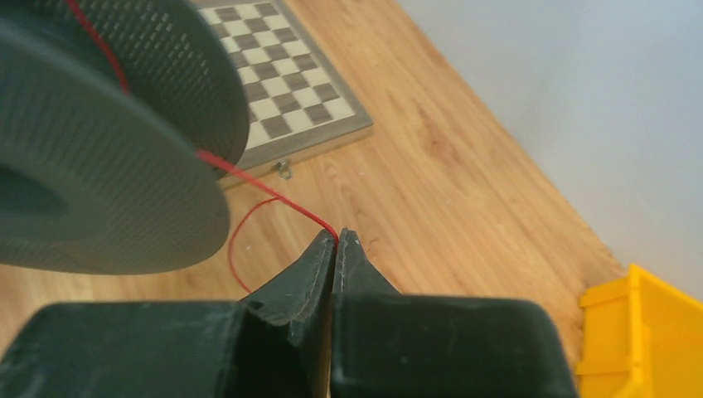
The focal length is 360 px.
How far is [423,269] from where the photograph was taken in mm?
425

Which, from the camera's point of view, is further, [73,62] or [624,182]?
[624,182]

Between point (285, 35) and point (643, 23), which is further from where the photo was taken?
point (285, 35)

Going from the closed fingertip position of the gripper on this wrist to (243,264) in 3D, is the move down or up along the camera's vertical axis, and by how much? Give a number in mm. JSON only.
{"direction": "down", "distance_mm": 52}

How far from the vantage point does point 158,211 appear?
0.507 feet

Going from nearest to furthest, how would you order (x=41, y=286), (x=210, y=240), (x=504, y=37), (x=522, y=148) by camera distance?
(x=210, y=240), (x=41, y=286), (x=504, y=37), (x=522, y=148)

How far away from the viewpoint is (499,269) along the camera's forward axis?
458 mm

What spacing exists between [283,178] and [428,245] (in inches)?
7.76

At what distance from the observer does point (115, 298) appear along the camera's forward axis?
32.1 centimetres

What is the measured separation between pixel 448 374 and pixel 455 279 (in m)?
0.429

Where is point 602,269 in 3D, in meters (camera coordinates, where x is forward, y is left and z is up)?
(0.508, -0.367, -0.105)

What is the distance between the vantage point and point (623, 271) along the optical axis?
518 millimetres

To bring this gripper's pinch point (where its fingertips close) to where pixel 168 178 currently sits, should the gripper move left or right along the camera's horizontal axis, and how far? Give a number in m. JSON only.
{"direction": "left", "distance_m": 0.063}

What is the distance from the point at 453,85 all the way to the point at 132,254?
0.571 m

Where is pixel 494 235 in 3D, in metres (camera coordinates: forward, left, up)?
(0.483, -0.200, -0.052)

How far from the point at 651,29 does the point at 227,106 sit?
494 millimetres

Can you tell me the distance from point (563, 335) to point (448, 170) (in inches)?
10.05

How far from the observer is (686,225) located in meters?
0.447

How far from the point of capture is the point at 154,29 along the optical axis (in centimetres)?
15.1

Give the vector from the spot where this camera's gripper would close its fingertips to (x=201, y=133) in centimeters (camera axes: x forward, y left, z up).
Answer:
(5.2, 7.7, 5.4)

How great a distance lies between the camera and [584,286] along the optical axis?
1.588ft

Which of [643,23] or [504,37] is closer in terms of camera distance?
[643,23]

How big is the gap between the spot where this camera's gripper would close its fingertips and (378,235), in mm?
286

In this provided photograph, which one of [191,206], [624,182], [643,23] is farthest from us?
[624,182]

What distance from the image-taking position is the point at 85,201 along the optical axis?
14.6 cm

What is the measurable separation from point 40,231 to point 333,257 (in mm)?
157

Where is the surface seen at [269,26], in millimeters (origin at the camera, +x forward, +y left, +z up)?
(519, 116, 249)
